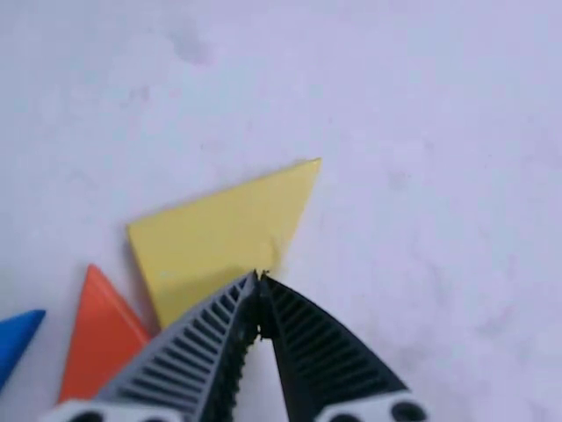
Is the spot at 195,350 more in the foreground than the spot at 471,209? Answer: Yes.
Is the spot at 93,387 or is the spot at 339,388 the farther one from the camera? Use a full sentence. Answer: Of the pair the spot at 93,387 and the spot at 339,388, the one farther out is the spot at 93,387.
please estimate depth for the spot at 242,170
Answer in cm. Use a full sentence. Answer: Seen from the camera, the spot at 242,170 lies at a depth of 12.5 cm.
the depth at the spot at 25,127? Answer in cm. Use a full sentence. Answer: The distance from the camera to the spot at 25,127 is 11.6 cm.
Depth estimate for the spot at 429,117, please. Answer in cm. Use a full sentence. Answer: The spot at 429,117 sits 13.6 cm from the camera.
